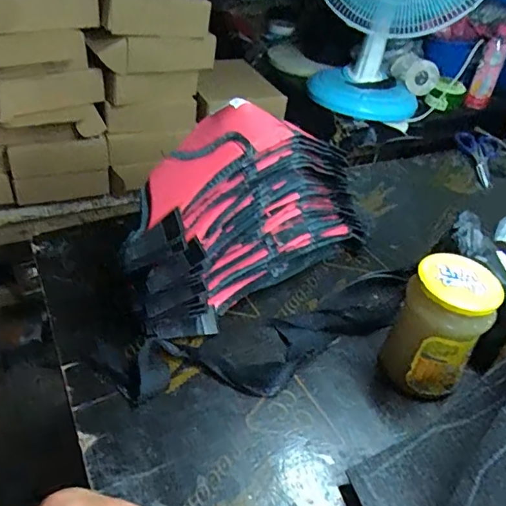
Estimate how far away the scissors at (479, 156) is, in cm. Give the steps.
Opposite edges: (457, 133), (490, 186)
Physical size across the line of sight ≈ 11.5 cm
Apparent size = √((490 − 457)² + (186 − 133)²) = 62 px
Focal length ≈ 490 px
Depth = focal length × physical size ÷ apparent size = 490 × 11.5 ÷ 62 = 90.9 cm
